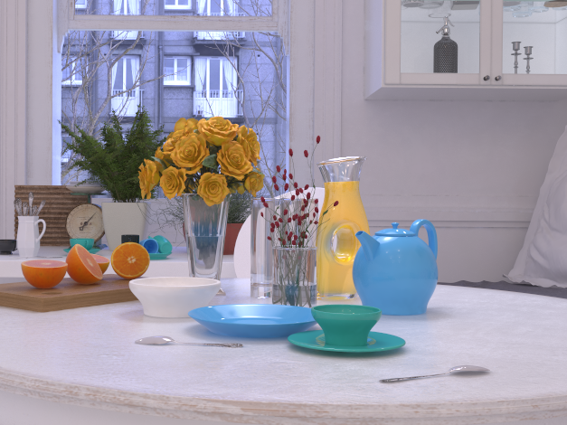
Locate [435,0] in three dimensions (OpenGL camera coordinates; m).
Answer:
(0.57, 0.80, -3.06)

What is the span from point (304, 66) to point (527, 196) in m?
1.11

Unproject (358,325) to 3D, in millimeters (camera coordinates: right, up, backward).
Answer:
(90, -136, -978)

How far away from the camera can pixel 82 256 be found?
1.45 meters

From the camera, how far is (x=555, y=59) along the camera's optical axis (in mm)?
3096

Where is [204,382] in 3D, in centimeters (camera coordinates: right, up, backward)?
(-8, -17, -81)

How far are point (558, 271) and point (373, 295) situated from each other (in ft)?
6.50

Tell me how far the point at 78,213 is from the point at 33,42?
3.02ft

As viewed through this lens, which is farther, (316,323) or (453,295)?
(453,295)

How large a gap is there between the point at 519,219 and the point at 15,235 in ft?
6.83

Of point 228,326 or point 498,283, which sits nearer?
point 228,326

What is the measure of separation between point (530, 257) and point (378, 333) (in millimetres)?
2430

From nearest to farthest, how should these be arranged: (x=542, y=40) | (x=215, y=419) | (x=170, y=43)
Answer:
1. (x=215, y=419)
2. (x=542, y=40)
3. (x=170, y=43)

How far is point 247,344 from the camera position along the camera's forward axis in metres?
1.02

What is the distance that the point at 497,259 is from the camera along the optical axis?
3.50m

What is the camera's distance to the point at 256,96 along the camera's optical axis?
6.75 m

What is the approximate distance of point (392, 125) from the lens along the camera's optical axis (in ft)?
11.3

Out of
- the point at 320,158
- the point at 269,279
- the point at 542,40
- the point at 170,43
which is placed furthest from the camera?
the point at 170,43

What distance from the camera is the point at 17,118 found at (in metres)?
3.34

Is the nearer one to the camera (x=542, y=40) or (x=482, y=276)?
(x=542, y=40)

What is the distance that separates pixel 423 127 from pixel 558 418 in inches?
107

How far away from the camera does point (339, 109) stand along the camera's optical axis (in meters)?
3.42

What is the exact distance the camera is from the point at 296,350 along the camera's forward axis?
0.99 meters
